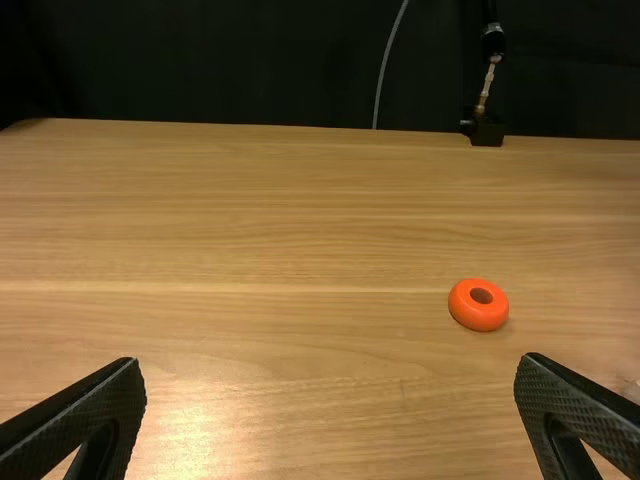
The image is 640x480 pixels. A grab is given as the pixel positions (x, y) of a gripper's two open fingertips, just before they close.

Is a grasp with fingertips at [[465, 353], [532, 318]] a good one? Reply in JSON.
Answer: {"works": false, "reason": "slips"}

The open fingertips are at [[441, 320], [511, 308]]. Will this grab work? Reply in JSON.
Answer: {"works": true}

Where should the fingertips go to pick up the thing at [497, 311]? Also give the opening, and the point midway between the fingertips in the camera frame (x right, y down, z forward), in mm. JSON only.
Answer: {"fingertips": [[434, 293], [519, 330]], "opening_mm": 64, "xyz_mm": [115, 55, 295]}

